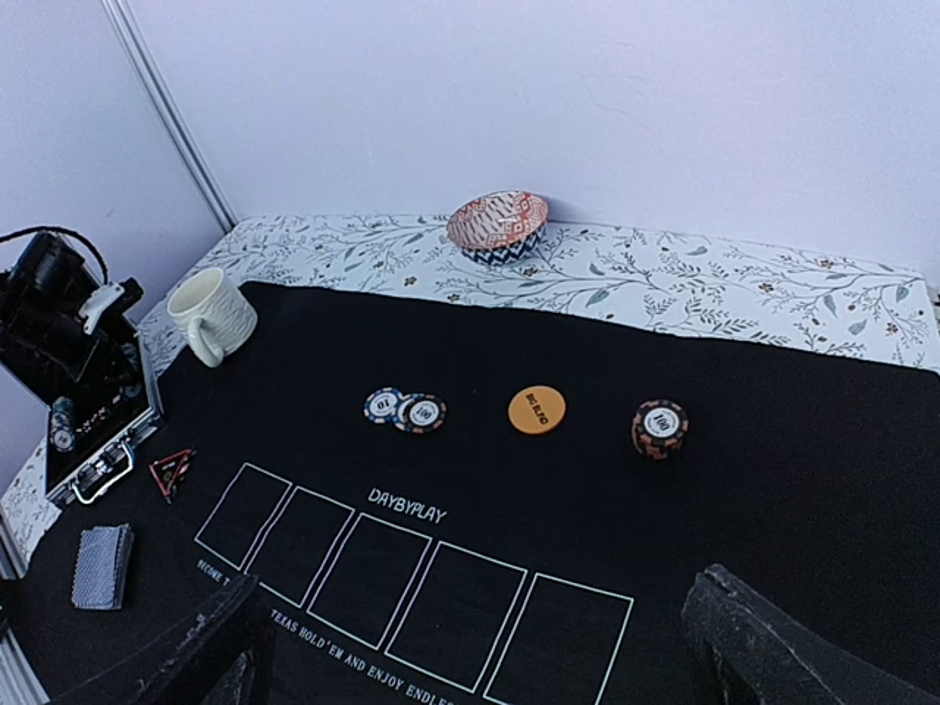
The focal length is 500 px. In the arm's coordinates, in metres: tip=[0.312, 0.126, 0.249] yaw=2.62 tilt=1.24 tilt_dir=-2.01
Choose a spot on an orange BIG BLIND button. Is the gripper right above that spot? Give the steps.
Orange BIG BLIND button: pixel (536, 410)
Spot straight below the gripper: (570, 699)
Gap right in the picture ≈ -0.002 m
Gap up in the picture ≈ 0.232 m
Picture right, in the arm's axes = (cos(yaw), sin(yaw)) = (cos(2.62), sin(2.62)) = (-0.867, 0.498)
Picture up, in the arm's axes = (-sin(yaw), cos(yaw)) = (-0.498, -0.867)
Move = gap right · picture right + gap up · picture up = -0.002 · (-0.867, 0.498) + 0.232 · (-0.498, -0.867) = (-0.114, -0.202) m
Target = tip + move = (0.312, 0.126) + (-0.114, -0.202) = (0.198, -0.076) m
Length of the move = √((-0.114)² + (-0.202)²) = 0.232 m
Lined up (within 0.02 m)? 0.232 ≥ 0.02, so no
